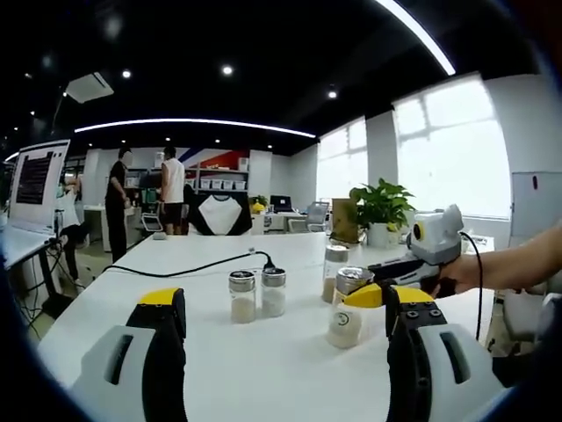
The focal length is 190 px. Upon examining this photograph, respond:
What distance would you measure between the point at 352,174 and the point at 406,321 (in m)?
3.460

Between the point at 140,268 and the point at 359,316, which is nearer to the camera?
the point at 359,316

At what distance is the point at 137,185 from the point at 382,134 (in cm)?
567.9

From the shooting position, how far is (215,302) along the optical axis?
0.325 metres

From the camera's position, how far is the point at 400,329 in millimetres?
62

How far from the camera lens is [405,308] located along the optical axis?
7.3 cm

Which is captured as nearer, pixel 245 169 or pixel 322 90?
pixel 322 90

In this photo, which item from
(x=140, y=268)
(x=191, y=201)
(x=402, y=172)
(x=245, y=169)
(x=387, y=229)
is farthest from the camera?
(x=245, y=169)

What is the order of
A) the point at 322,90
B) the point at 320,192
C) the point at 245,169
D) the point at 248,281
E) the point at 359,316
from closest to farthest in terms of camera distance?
the point at 359,316, the point at 248,281, the point at 322,90, the point at 320,192, the point at 245,169

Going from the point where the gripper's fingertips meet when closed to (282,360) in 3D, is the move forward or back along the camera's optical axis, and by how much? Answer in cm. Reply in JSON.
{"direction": "forward", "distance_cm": 6.2}

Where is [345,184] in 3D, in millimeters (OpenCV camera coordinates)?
(1122, -485, 3428)

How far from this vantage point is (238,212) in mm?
1299

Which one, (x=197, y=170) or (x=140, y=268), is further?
(x=197, y=170)

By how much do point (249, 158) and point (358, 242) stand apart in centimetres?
456.0

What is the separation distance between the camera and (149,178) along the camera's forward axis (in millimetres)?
2810

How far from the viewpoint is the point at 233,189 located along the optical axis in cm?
478.4

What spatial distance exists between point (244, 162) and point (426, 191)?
14.353 feet

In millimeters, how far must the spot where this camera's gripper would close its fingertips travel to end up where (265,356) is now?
170

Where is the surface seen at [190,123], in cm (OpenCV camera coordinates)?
(-237.4, -208.8, 369.7)

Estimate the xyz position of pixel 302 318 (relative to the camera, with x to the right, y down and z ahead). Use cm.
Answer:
(2.8, 20.1, 29.6)

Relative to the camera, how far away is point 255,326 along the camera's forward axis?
0.265 metres

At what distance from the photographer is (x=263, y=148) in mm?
5164

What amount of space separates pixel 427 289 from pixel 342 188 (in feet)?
11.498

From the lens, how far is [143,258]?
0.480 metres

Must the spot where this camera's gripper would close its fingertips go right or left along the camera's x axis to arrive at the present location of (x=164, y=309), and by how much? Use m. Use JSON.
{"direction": "left", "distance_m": 0.062}

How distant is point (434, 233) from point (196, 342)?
362mm

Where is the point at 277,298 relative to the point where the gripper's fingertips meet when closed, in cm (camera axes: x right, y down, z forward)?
(-1.6, 10.7, 17.5)
